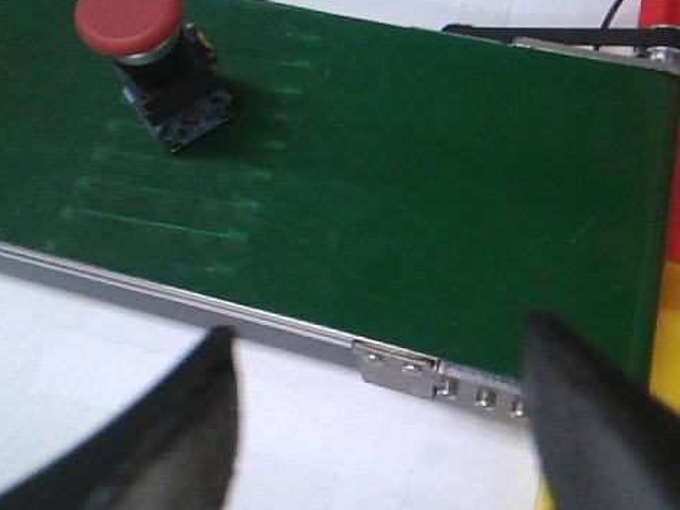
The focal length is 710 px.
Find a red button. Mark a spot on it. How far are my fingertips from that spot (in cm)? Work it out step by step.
Where the fingertips would meet: pixel (392, 376), depth: about 11.7 cm
Red button: pixel (129, 9), depth: about 25.0 cm
Ahead = object depth - fingertip depth = 25.0 - 11.7 = 13.3 cm
Right of the fingertips: about -8.8 cm
Down from the fingertips: about -9.2 cm
Total distance = sqrt(ahead^2 + right^2 + down^2) = sqrt(13.3^2 + (-8.8)^2 + (-9.2)^2) = 18.4 cm
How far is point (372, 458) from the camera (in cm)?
31.9
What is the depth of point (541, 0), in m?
0.424
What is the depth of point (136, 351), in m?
0.346
